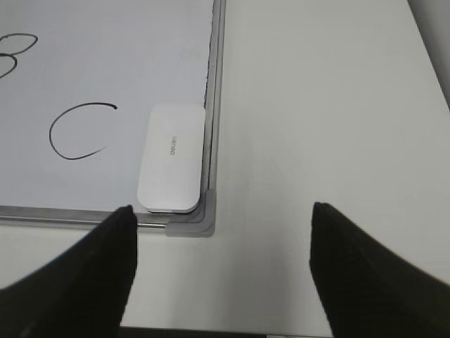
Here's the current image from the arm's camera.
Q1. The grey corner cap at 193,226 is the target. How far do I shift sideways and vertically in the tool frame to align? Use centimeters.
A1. left 2.6 cm and down 12.9 cm

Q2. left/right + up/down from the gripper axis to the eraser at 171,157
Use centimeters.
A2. left 4.9 cm and down 7.5 cm

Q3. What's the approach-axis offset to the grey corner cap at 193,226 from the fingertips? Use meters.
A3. approx. 0.180 m

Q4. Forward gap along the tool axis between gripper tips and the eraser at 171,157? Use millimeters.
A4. approx. 225 mm

